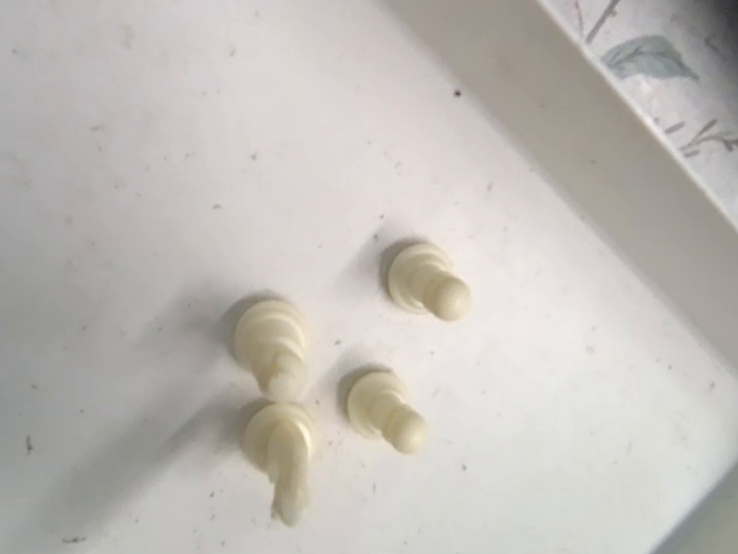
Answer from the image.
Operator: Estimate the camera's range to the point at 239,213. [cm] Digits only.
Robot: 14.0
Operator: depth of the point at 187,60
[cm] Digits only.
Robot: 13.0
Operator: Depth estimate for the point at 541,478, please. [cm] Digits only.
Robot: 17.8
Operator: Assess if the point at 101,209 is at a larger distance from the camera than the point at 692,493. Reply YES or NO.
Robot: NO
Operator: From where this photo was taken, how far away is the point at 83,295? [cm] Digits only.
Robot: 13.6
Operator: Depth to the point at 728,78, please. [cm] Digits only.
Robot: 16.4
